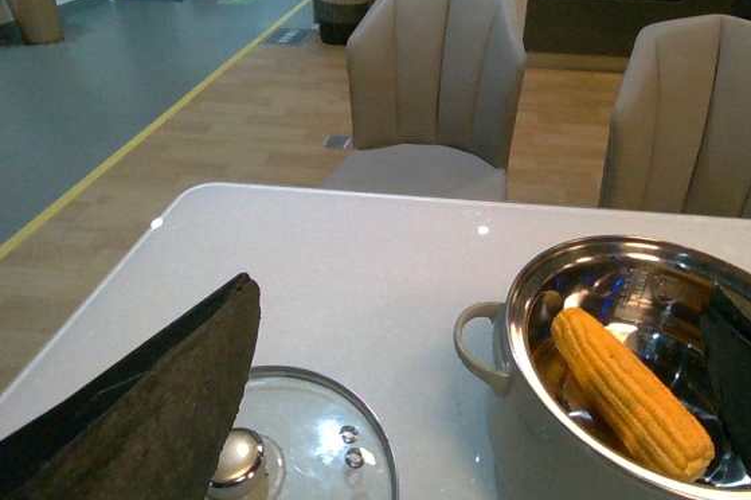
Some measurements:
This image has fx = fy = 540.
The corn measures 4.9 centimeters across.
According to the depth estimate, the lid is 44.7 centimeters from the camera.
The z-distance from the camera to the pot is 37.3 centimeters.
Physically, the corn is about 15.0 centimeters in length.
